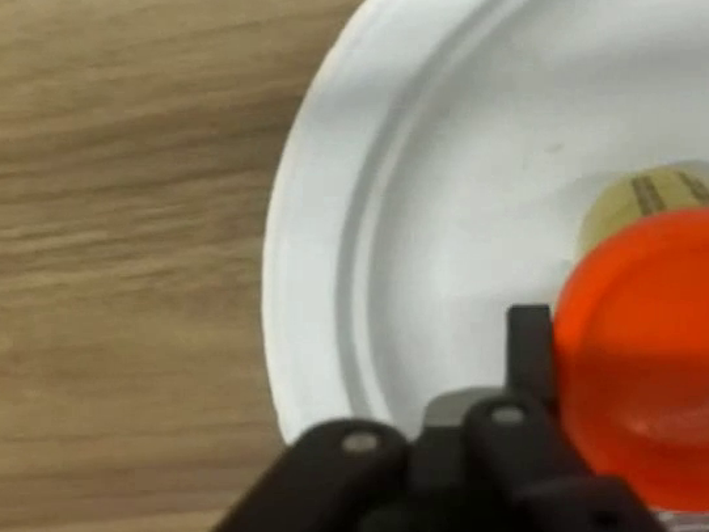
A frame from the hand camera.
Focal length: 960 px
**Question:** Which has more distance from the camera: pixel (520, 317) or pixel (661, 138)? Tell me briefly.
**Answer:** The more distant is pixel (661, 138).

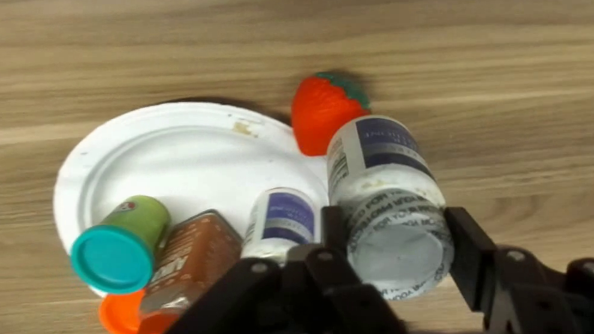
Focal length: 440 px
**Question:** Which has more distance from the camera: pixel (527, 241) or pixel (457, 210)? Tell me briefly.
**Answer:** The more distant is pixel (527, 241).

